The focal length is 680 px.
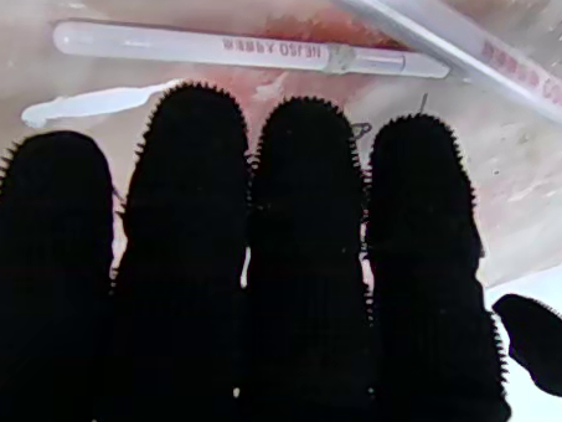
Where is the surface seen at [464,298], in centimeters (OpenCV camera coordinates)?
(2.8, 1.3, 10.0)

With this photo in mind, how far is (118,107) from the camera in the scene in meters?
0.20

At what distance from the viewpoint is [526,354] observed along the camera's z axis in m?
0.21

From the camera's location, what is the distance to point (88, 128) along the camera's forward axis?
0.670ft

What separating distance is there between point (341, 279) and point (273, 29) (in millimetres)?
116

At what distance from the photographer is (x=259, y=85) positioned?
0.22m

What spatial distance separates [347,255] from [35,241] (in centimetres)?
4.4

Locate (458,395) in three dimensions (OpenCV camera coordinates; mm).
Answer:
(25, 26, 93)

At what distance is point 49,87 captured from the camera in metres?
0.18

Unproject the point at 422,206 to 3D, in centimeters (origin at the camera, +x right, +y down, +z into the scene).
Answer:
(2.2, -0.1, 10.3)

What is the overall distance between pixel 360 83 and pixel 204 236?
15.5 cm

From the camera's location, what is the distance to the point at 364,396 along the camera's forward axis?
94 millimetres

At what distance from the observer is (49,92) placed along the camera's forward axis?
185 millimetres

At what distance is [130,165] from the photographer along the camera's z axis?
0.23m

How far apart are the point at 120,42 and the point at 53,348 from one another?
108 millimetres

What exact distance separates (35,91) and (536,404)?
583 millimetres

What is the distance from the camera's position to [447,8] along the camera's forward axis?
218 mm

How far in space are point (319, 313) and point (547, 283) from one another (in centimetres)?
66.7
